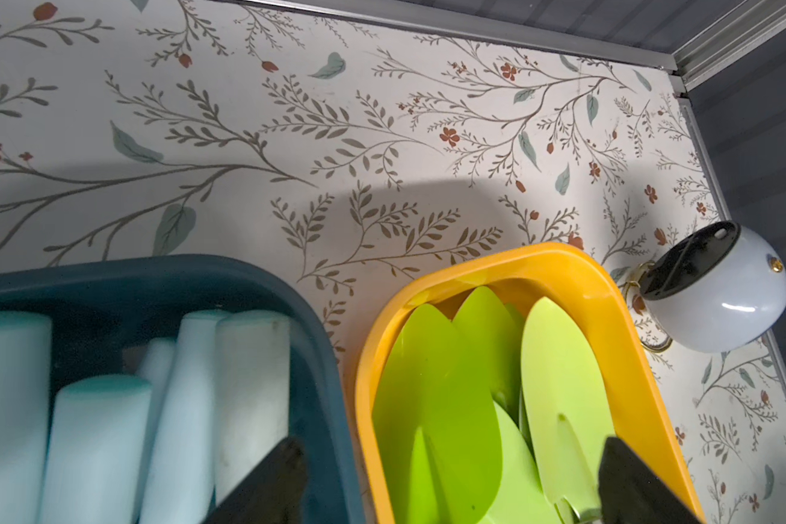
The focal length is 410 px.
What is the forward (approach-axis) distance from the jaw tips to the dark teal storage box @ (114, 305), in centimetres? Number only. 6.0
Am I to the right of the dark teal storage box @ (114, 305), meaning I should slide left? Yep.
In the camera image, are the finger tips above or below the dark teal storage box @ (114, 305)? Below.
